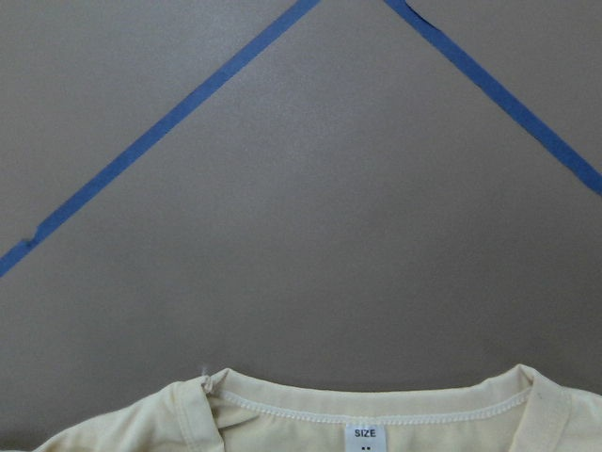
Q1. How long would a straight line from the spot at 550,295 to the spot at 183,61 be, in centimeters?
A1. About 25.2 centimeters

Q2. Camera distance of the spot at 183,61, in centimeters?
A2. About 27.6 centimeters

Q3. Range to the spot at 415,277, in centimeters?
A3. About 23.4 centimeters

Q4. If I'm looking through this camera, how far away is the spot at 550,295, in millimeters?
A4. About 223 millimeters

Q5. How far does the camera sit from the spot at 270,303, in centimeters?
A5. About 24.2 centimeters

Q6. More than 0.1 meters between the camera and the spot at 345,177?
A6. Yep

